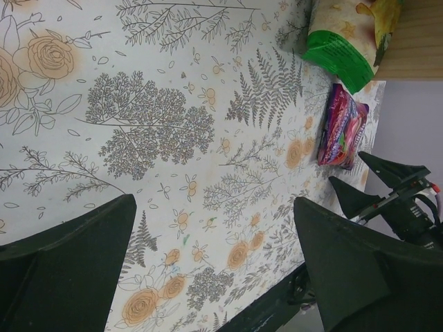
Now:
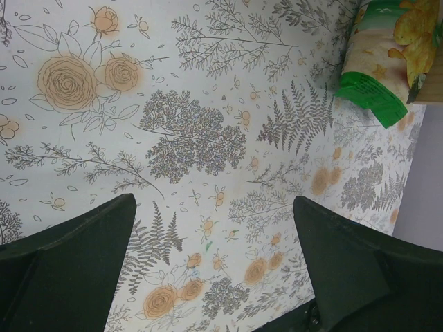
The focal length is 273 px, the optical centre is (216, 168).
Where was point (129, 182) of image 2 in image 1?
[83, 186]
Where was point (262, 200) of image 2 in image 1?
[238, 183]
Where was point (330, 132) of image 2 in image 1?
[301, 101]
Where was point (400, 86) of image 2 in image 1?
[368, 46]
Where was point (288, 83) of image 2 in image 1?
[253, 52]
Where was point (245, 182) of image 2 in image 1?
[217, 167]
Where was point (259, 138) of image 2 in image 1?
[228, 117]
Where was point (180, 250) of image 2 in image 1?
[155, 249]
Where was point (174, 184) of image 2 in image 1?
[138, 180]
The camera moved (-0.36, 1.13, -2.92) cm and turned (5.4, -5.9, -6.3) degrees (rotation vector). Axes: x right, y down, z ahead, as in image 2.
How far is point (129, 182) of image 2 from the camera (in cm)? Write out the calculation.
Same point in image 1: (83, 186)
Lens distortion: small
Corrected for the turn = (83, 186) rotated by (-5.4, 5.9, 6.3) degrees = (113, 198)
Shift in x = 113 - 129 = -16 px
Pixels from centre = 113 - 216 = -103 px
Depth = (focal length * move right - pixels from centre * move ahead) / shift = (273 * (-0.36) - (-103) * (-2.92)) / (-16) = (-98.28 - 300.76) / (-16) = -399.04 / (-16) = 24.9 cm
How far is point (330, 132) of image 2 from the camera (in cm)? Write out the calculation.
Same point in image 1: (301, 101)
Lens distortion: small
Corrected for the turn = (301, 101) rotated by (-5.4, 5.9, 6.3) degrees = (337, 137)
Shift in x = 337 - 330 = 7 px, too small to triangulate
Depth ≈ 41.2 cm
